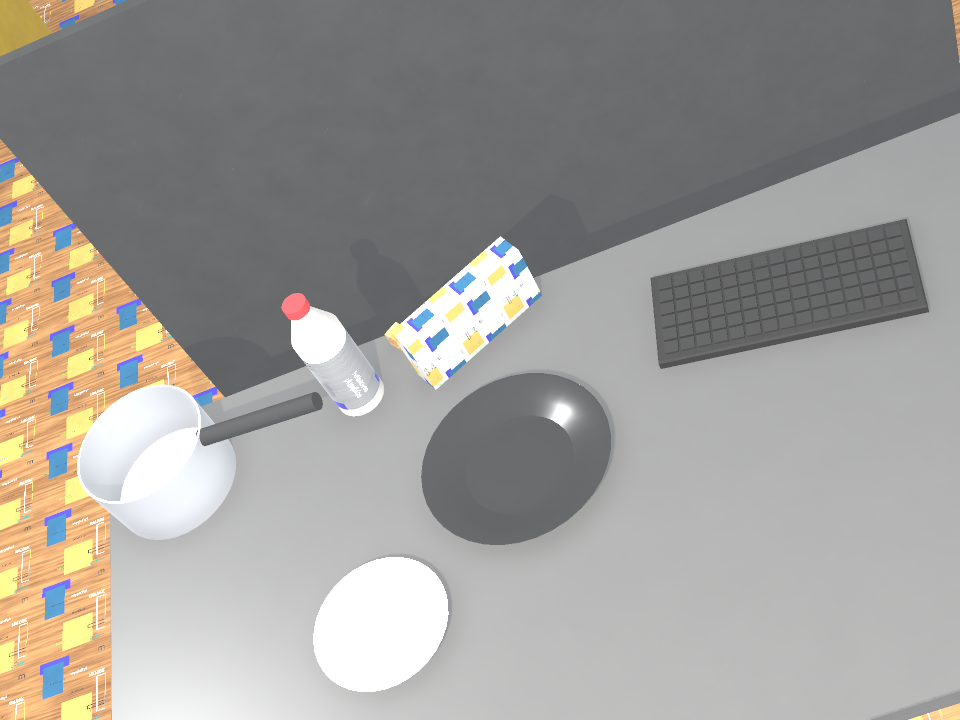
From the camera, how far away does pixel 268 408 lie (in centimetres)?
167.2

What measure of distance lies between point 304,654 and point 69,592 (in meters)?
1.36

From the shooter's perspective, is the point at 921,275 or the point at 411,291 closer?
the point at 921,275

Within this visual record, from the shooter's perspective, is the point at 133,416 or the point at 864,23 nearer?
the point at 133,416

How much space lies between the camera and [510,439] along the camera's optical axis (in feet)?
5.45

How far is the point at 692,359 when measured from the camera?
5.356 ft

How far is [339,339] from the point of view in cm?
167.9

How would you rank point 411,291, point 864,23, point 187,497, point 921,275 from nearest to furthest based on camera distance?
point 921,275, point 187,497, point 864,23, point 411,291

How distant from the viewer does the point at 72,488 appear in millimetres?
2963

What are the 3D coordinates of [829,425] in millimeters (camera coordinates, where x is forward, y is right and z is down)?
(1529, 373, 70)

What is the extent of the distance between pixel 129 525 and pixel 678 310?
2.342ft

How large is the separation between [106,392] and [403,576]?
5.490ft

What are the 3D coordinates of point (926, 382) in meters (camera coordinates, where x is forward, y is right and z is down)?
(1.518, 0.473, 0.024)

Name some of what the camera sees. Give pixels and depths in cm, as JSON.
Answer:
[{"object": "keyboard", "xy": [787, 294], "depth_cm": 162.7}]

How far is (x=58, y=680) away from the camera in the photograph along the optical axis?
2.68m

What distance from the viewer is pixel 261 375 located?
2393 millimetres

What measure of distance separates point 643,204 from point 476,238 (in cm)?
26.7

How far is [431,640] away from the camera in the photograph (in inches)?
60.28
